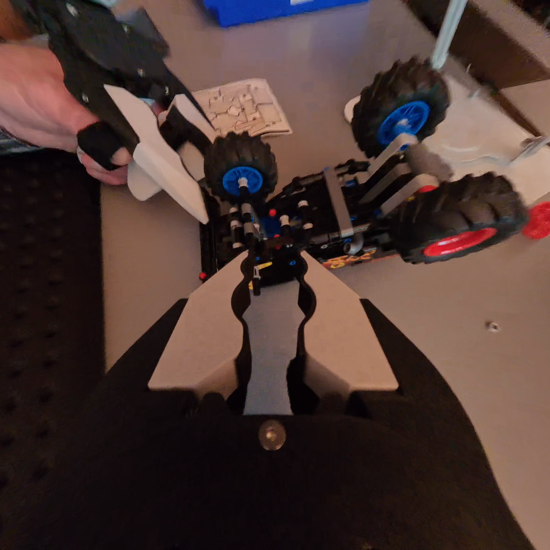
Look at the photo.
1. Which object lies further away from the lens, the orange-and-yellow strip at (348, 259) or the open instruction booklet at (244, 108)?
The open instruction booklet, it's more distant.
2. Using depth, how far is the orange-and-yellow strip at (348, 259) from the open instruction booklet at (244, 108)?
approx 10.1 in
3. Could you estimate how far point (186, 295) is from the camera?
Depth: 8.3 in.
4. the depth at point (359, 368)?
Roughly 2.7 in from the viewpoint.
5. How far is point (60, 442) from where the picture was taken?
Maybe 5.9 in.
